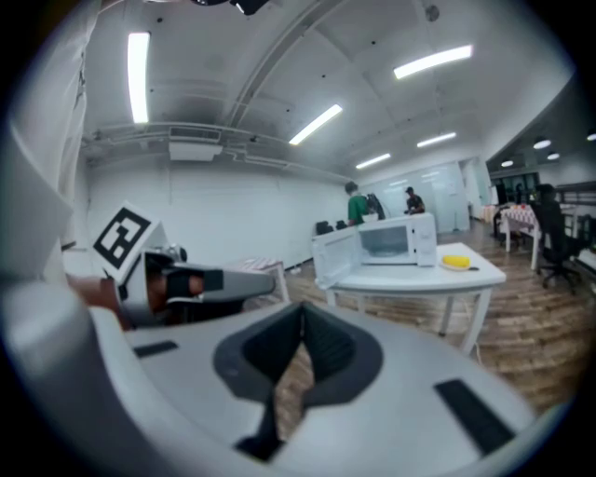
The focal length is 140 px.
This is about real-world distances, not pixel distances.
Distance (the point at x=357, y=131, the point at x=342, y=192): 2.53 m
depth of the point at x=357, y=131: 3.75 m
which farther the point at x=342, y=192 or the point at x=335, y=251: the point at x=342, y=192
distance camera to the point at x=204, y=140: 1.89 m
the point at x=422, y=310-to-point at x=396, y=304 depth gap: 0.27 m
